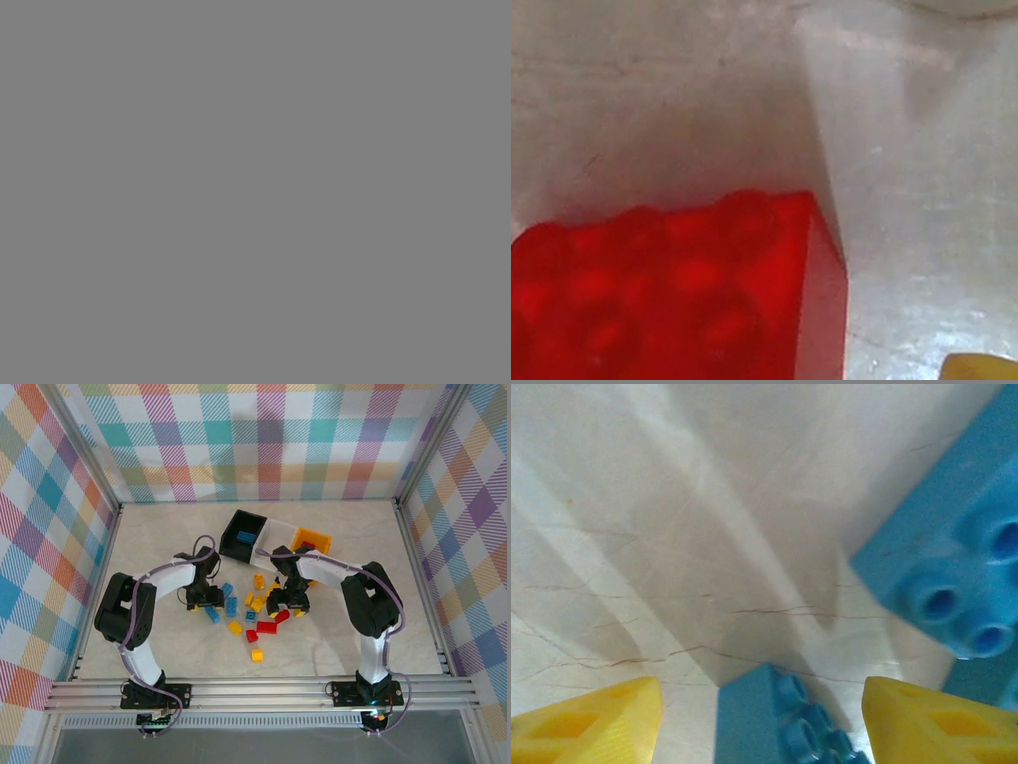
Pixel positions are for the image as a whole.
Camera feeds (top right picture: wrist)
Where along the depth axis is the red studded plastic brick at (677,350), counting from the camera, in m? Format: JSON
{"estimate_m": 0.084}
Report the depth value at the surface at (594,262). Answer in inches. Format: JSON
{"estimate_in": 3.8}
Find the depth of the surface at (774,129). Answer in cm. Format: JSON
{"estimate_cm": 9.0}
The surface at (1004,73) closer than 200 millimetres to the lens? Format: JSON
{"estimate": true}
